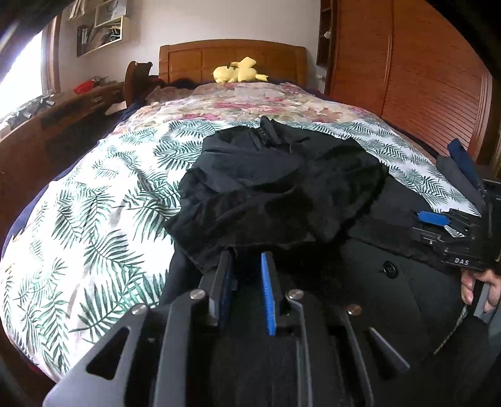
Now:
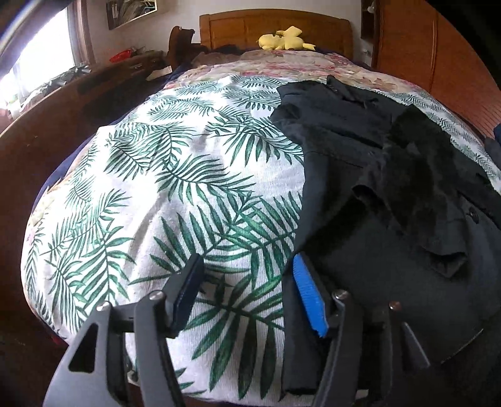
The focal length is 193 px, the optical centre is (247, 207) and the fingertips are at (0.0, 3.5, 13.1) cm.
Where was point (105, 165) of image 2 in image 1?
[53, 230]
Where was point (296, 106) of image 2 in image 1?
[203, 171]
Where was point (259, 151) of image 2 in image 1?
[151, 230]
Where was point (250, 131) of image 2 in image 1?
[152, 205]
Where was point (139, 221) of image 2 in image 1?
[72, 289]
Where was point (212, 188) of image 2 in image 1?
[114, 264]
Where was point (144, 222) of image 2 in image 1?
[74, 290]
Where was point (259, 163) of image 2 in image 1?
[149, 242]
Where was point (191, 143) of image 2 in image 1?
[109, 216]
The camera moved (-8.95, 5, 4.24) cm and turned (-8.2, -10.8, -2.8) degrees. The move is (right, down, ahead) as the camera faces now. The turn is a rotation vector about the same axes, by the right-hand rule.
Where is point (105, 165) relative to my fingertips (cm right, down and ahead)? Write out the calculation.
Same point in image 1: (53, 230)
Lens distortion: too large to triangulate
Depth by eye ~ 22.0 cm
Right of the camera ~ -20.8 cm
Down from the camera ~ -6.1 cm
From the fingertips = (right, down, depth) - fingertips = (-20.8, -6.1, 22.0) - (0.0, 3.5, 13.1) = (-20.8, -9.6, 8.9) cm
Between the fingers? no
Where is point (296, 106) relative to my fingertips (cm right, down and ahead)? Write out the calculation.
Same point in image 1: (203, 171)
Lens distortion: too large to triangulate
Depth by eye ~ 26.6 cm
Right of the camera ~ 7.7 cm
Down from the camera ~ -15.9 cm
From the fingertips = (right, down, depth) - fingertips = (7.7, -15.9, 26.6) - (0.0, 3.5, 13.1) = (7.7, -19.4, 13.5) cm
Between the fingers? no
